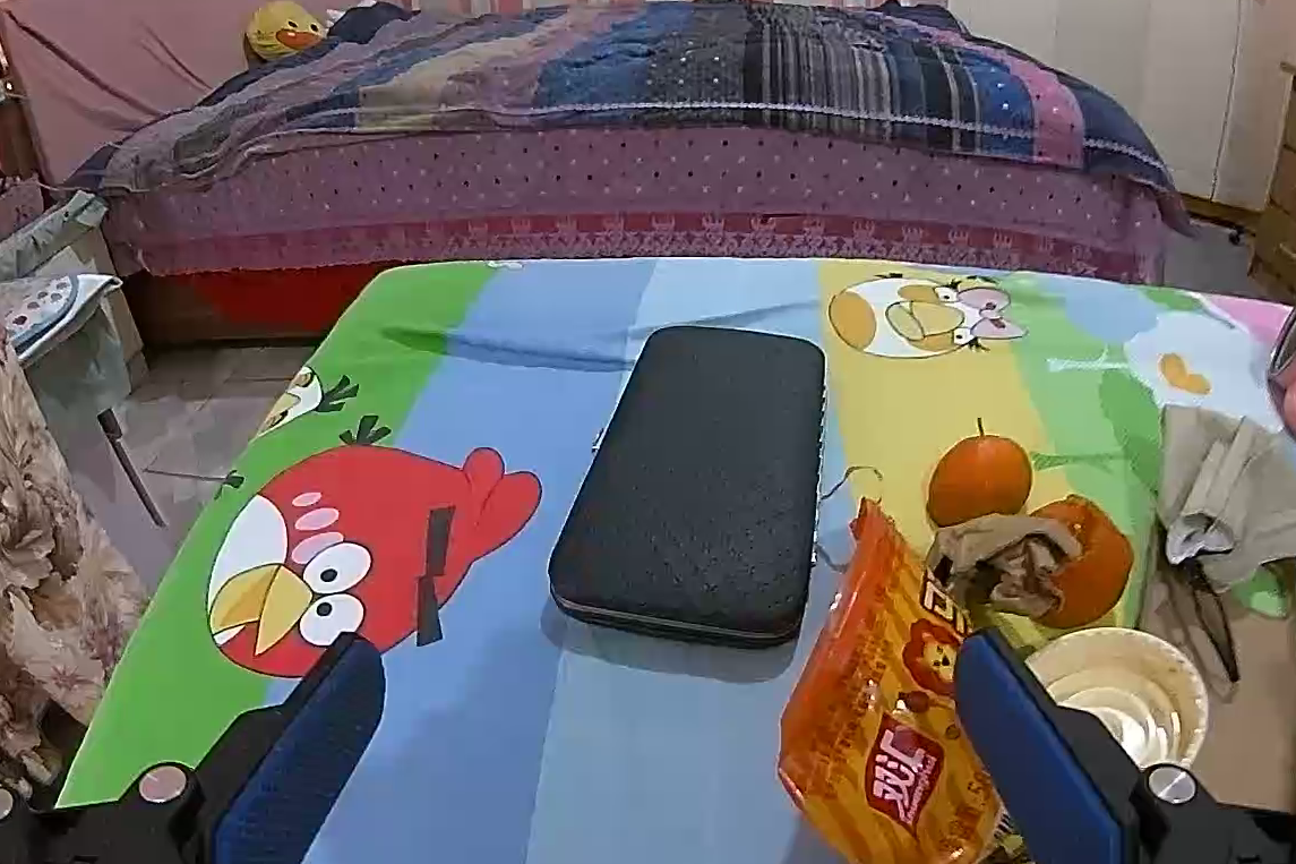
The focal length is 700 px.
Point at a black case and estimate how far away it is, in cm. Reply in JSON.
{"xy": [700, 495], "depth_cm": 23.5}
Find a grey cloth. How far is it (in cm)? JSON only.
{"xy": [1229, 479], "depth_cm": 19.5}
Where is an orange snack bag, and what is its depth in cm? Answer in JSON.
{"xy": [881, 707], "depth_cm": 12.2}
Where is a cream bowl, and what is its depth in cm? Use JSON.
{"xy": [1118, 696], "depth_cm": 15.0}
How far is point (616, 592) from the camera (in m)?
0.21
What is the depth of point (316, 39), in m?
1.76
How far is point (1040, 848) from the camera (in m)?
0.07
